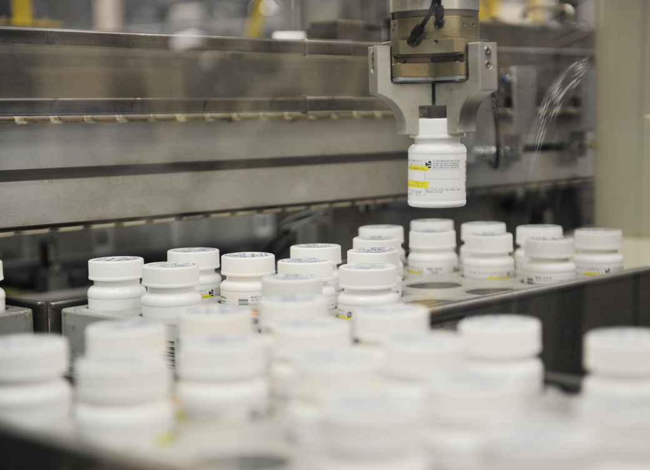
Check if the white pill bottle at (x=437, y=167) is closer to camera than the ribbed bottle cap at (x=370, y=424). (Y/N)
N.

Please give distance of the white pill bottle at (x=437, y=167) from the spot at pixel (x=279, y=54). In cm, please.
Approx. 27.4 centimetres.

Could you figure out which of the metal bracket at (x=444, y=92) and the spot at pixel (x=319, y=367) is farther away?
The metal bracket at (x=444, y=92).

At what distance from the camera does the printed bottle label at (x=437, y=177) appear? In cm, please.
Approx. 97.0 centimetres.

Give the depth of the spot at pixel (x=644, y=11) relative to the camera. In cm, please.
Approx. 127.8 centimetres.

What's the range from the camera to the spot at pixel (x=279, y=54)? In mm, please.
Approx. 1179 millimetres.

